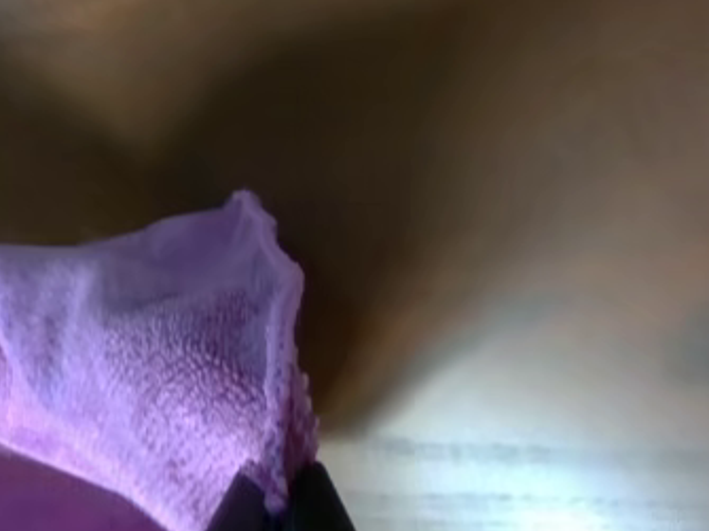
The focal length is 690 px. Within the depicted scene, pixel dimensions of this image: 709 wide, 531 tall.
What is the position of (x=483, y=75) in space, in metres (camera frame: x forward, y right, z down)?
(0.265, 0.048, -0.072)

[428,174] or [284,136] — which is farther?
[284,136]

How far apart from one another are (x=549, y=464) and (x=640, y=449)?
0.109 ft

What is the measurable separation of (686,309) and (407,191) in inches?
4.25

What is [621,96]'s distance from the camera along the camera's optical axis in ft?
0.809

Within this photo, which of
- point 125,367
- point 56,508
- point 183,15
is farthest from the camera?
point 183,15

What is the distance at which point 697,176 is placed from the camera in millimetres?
241

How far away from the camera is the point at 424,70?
0.898ft

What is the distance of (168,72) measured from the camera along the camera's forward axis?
32.6 cm

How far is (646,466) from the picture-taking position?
0.260m

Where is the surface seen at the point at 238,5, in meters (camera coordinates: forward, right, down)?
(0.305, -0.053, -0.117)

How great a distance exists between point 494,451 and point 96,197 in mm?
236

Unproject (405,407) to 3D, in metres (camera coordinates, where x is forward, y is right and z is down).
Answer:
(0.297, 0.021, 0.060)

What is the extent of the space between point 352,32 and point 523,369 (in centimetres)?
15.1

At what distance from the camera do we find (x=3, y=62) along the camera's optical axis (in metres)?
0.375

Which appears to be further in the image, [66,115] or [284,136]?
[66,115]

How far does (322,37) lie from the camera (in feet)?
0.949

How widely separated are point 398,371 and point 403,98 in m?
0.113

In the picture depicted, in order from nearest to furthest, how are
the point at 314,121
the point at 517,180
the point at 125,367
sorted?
the point at 125,367, the point at 517,180, the point at 314,121

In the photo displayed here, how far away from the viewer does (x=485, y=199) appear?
27.1 cm

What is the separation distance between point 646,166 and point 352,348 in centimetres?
13.5

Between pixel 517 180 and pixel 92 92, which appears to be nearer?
pixel 517 180

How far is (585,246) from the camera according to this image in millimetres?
258
